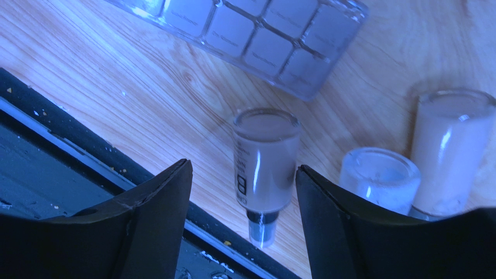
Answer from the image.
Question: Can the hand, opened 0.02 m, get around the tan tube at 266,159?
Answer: no

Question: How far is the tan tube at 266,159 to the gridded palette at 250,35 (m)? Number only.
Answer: 0.062

